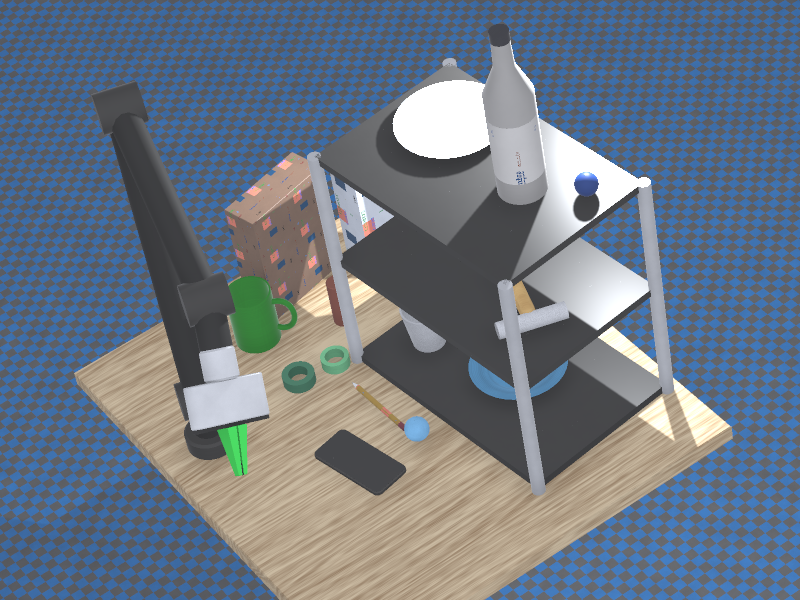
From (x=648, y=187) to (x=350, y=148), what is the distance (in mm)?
468

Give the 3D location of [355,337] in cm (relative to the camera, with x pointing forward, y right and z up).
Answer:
(477.0, -7.1, -6.0)

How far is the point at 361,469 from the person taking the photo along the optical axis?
4634mm

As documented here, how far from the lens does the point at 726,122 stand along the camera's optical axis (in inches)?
255.29

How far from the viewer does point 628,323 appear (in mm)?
6093

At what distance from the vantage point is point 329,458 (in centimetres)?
466.0

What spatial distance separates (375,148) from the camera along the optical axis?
14.773 ft

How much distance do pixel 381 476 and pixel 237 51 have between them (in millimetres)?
2457

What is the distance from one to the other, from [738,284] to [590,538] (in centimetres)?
72.9

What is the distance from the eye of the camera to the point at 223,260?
640.0 cm

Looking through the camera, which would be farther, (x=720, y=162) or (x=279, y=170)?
(x=720, y=162)

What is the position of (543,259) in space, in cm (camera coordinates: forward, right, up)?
(428.8, 20.7, 5.8)

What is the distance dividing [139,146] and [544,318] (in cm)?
68.6

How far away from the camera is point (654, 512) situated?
5.72 metres

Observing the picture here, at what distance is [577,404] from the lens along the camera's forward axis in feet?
15.29

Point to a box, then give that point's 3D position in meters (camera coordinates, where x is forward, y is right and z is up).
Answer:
(280, 232), at (4.820, -0.193, 0.109)

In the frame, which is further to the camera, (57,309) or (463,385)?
(57,309)

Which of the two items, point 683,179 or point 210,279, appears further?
point 683,179
